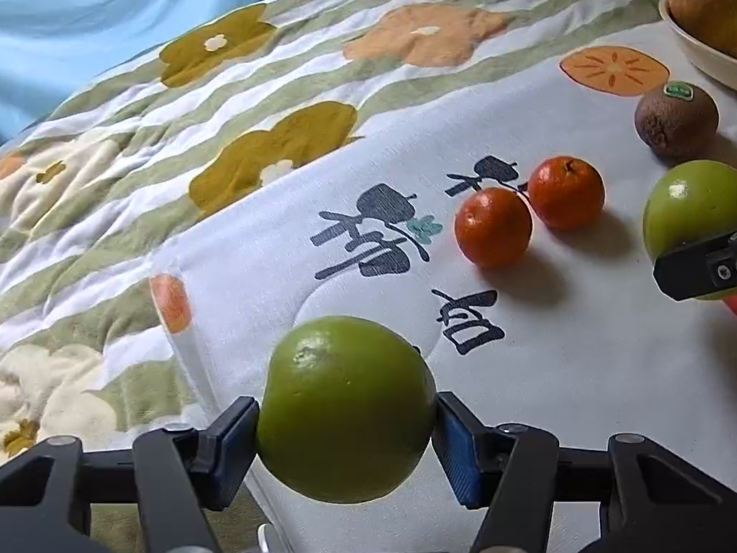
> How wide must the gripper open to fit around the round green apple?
0.044 m
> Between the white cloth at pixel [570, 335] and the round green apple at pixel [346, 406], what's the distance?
0.132 m
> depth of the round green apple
0.124 m
